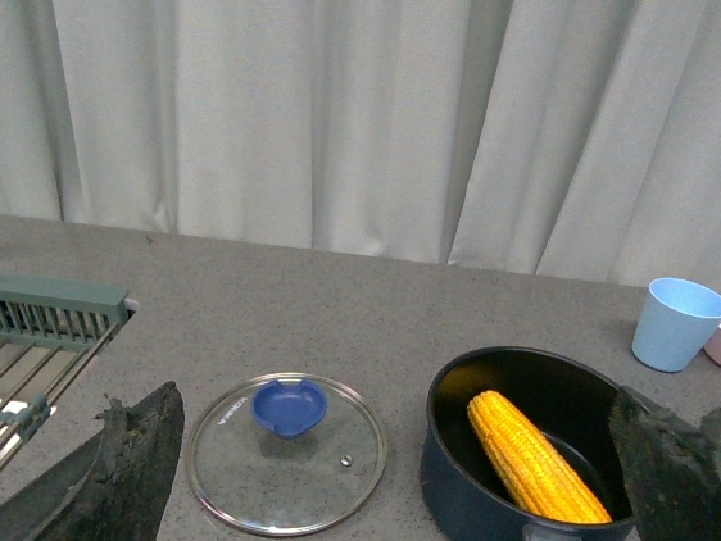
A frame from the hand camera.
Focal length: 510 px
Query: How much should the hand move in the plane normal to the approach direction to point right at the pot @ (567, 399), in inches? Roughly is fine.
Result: right: 7in / down: 9in
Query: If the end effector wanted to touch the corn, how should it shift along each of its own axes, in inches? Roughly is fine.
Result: right: 5in / down: 8in / forward: 6in
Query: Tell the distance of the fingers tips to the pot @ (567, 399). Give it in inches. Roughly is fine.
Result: 15in
